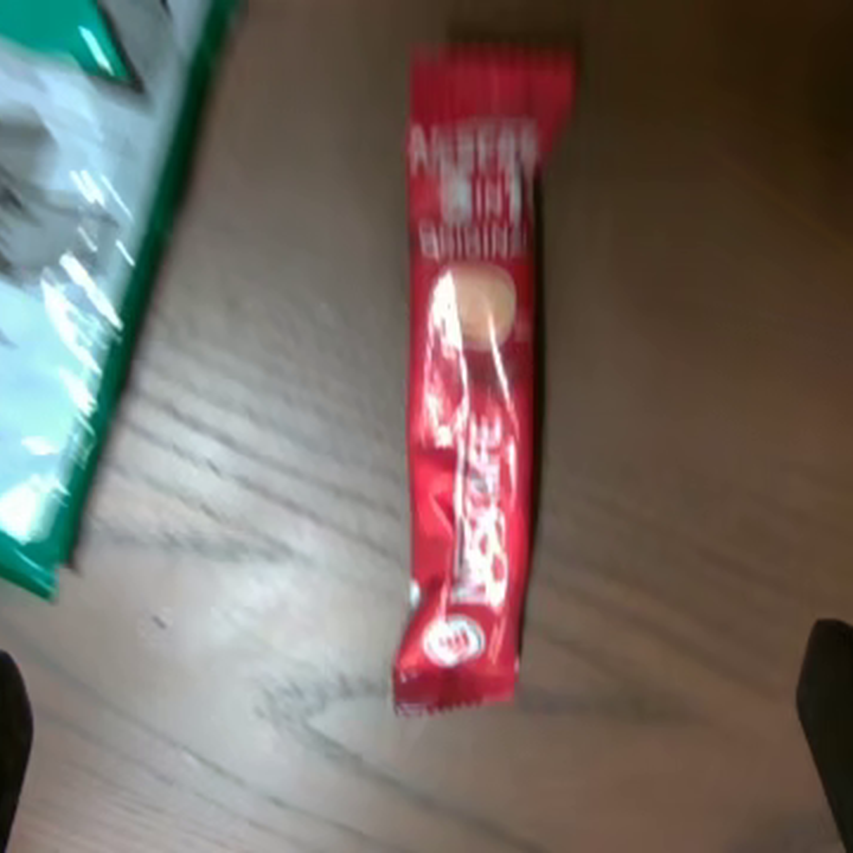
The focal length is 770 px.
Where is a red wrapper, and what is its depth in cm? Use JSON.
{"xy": [491, 93], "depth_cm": 15.4}
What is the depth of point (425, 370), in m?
0.17
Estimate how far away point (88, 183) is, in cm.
16.5
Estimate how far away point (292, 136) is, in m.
0.17
